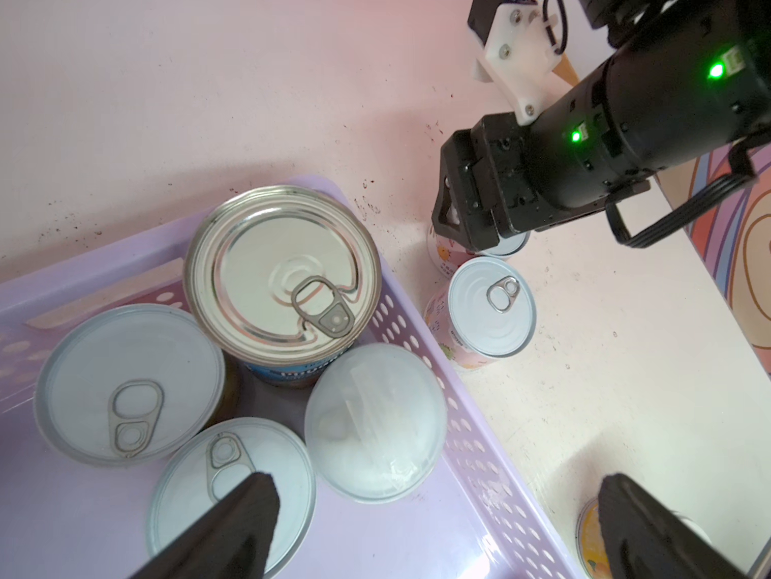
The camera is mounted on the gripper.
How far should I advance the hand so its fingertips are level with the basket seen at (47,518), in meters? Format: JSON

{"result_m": 0.054}

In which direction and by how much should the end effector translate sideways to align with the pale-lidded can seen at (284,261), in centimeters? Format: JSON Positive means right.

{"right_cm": -7.3}

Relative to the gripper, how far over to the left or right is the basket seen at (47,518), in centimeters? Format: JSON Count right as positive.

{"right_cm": -21.3}

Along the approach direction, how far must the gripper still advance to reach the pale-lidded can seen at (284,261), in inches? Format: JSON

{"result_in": 3.6}

